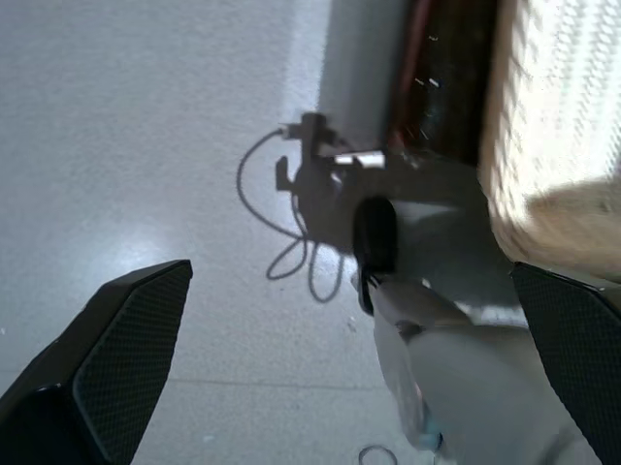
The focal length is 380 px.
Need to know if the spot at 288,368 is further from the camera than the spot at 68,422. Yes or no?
Yes.
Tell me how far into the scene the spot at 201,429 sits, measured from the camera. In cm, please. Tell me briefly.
Roughly 56.8 centimetres.
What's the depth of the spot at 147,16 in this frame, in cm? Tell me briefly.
Estimated at 48.8 centimetres.
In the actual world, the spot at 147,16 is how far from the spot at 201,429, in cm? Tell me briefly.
Straight line: 59.0 centimetres.
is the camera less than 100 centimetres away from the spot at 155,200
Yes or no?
Yes.
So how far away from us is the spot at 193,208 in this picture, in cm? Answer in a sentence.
Its depth is about 52.2 centimetres.
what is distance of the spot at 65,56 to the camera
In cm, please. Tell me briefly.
50.0 centimetres or so.
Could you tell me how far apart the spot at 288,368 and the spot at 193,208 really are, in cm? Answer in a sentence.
The distance is about 26.7 centimetres.
